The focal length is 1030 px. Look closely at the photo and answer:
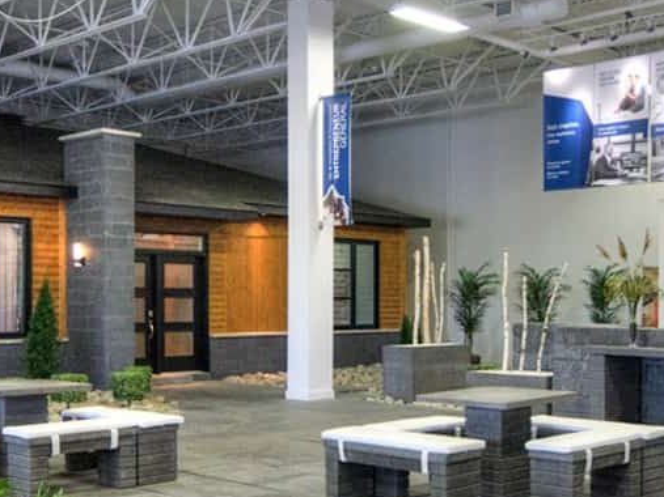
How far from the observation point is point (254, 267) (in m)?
17.8

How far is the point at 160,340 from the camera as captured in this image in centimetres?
1678

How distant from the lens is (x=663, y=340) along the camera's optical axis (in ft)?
32.8

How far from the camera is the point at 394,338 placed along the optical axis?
63.6 ft

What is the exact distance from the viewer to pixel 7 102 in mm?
20544

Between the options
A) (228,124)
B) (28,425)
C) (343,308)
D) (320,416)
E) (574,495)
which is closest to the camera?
(574,495)

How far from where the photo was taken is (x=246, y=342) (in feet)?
56.6

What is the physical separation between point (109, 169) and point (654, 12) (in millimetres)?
8057

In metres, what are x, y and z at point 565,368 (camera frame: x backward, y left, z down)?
(-11.00, -2.56, 1.31)

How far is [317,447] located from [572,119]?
6243mm

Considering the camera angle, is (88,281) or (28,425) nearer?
(28,425)

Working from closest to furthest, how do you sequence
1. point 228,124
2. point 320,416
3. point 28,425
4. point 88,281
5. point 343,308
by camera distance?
point 28,425 → point 320,416 → point 88,281 → point 343,308 → point 228,124

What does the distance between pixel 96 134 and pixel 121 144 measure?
35cm

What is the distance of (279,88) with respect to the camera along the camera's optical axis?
68.2 feet

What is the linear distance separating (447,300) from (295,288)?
25.4 feet

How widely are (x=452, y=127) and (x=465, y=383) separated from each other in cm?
832

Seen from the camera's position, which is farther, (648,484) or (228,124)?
(228,124)

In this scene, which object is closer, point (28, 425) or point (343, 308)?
point (28, 425)

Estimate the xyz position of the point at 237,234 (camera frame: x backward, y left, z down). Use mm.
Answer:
(-17692, 1501, -200)

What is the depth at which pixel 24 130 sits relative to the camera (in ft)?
64.0

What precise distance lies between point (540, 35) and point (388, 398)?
656 centimetres

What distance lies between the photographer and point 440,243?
20.8 m

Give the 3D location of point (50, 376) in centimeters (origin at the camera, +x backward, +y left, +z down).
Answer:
(-1370, 350, 165)
